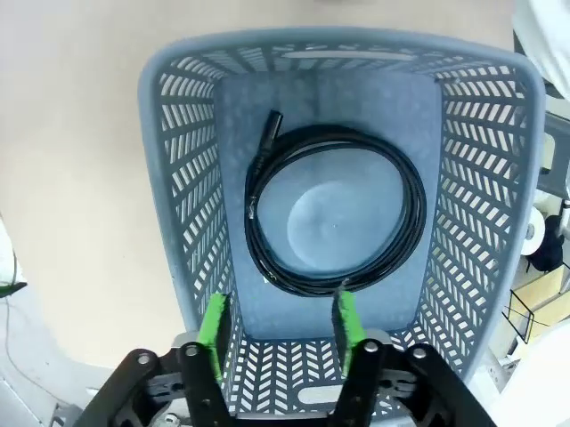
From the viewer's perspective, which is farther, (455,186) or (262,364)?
(262,364)

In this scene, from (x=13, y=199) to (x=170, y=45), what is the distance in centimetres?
32.1

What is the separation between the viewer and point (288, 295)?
33.2 centimetres

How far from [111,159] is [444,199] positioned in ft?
1.04

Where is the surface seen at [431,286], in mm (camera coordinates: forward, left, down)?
(310, -154, 70)

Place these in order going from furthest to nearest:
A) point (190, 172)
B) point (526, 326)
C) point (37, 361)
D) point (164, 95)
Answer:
point (37, 361)
point (526, 326)
point (190, 172)
point (164, 95)

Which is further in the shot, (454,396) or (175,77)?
(175,77)

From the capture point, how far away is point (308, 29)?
0.416ft

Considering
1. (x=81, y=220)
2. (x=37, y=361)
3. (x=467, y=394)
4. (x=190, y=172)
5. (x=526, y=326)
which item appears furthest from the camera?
(x=37, y=361)

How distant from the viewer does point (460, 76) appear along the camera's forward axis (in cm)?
20.8

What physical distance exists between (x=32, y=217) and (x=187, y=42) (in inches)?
12.38

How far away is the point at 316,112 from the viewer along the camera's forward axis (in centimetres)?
25.8

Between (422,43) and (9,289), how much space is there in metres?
0.75

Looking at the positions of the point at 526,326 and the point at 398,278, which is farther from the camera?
the point at 526,326

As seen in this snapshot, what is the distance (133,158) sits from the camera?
0.28m

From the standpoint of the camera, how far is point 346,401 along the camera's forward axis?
79 mm

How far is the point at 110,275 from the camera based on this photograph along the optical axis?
0.33 metres

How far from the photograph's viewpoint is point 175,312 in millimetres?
346

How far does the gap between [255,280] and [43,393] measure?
269.5 cm

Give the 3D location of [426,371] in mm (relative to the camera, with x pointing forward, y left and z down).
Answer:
(90, -46, 49)

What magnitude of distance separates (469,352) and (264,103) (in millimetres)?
274

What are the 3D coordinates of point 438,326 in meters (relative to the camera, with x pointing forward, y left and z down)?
(0.292, -0.157, 0.108)

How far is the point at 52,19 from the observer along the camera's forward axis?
21.2cm
